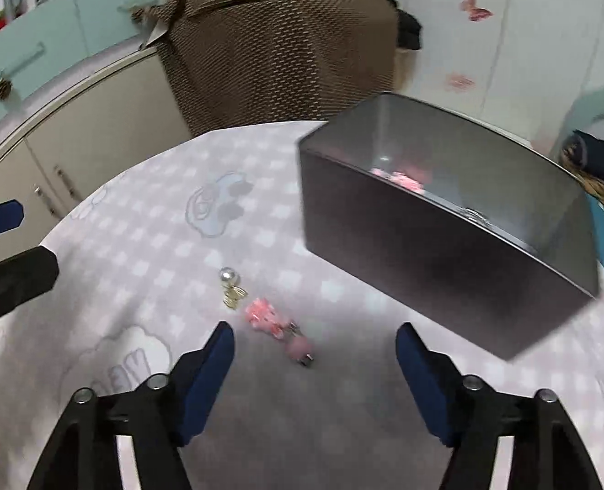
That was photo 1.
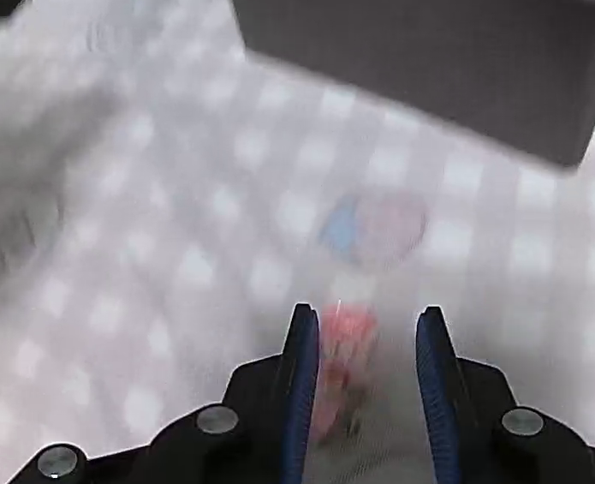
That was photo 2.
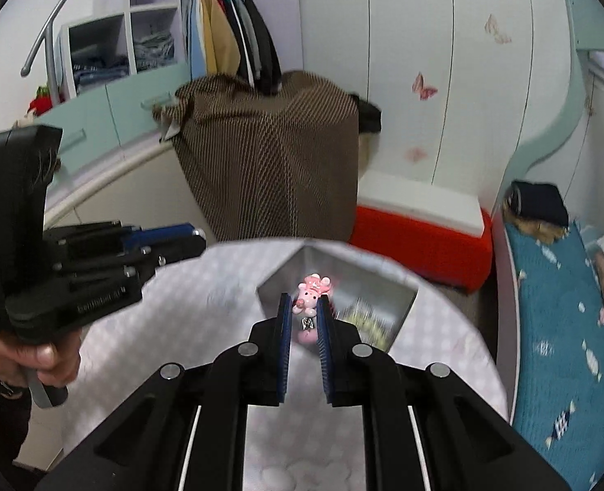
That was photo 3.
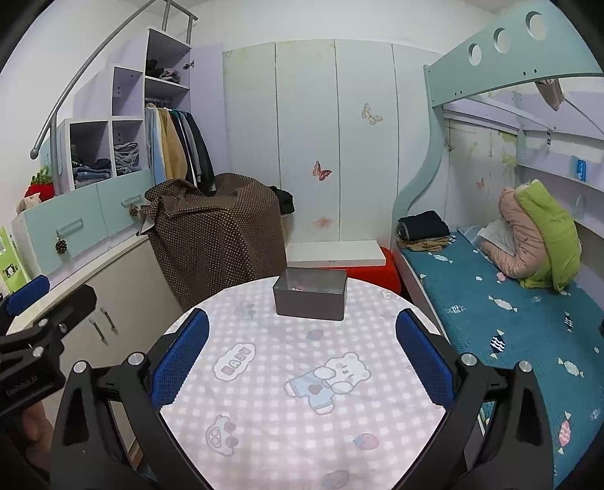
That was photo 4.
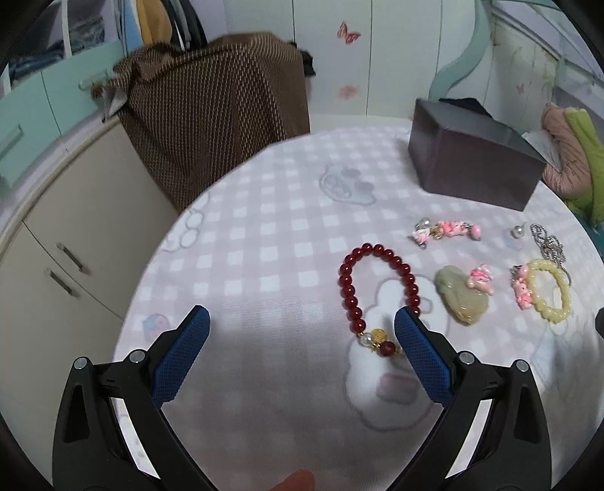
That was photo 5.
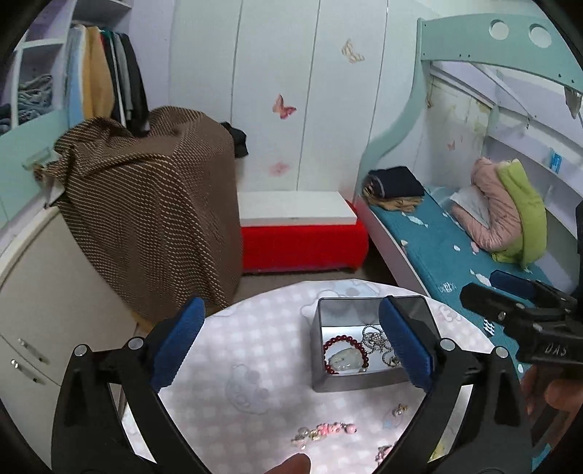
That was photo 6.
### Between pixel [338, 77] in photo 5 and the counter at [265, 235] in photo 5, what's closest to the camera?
the counter at [265, 235] in photo 5

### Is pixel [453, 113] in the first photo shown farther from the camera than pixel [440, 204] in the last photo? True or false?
false

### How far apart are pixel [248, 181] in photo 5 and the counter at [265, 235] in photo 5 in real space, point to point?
about 7.7 cm

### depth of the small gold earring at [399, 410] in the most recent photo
about 18.1 cm

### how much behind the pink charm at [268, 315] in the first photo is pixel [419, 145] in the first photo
about 3.3 cm

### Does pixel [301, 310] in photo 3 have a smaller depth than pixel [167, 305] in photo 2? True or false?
true

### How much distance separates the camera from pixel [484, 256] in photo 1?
about 8.6 cm

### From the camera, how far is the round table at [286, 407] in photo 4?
about 27.8 cm

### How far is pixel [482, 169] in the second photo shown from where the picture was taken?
about 16.1 cm

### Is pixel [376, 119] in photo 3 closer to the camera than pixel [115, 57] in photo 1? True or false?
false

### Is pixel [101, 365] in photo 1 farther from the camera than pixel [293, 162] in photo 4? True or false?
false

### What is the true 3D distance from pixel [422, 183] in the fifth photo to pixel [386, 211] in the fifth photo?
about 5.7 cm

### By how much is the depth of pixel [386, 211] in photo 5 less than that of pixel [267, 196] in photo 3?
51.3 cm

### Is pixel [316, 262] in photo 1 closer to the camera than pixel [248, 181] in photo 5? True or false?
true

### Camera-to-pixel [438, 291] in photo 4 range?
about 92.1 cm

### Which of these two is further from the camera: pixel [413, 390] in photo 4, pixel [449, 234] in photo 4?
pixel [449, 234] in photo 4

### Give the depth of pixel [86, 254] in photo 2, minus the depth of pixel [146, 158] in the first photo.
-54.1 cm

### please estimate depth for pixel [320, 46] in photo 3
about 98.4 cm

